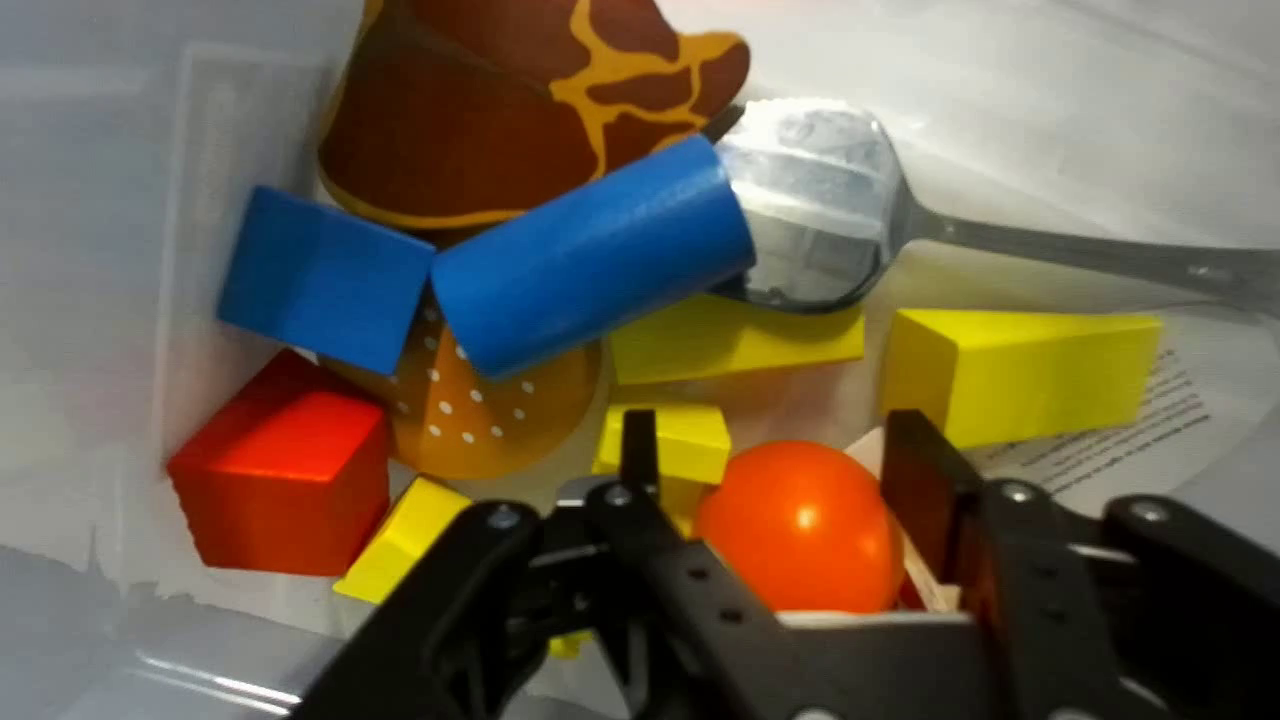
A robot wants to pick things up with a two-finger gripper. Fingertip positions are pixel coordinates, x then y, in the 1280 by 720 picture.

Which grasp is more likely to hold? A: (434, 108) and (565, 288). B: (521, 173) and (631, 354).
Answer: B

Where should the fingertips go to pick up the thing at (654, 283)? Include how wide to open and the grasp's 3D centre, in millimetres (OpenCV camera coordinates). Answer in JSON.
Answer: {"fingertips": [[544, 139], [646, 365]], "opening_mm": 51, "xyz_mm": [-10, -22, 152]}

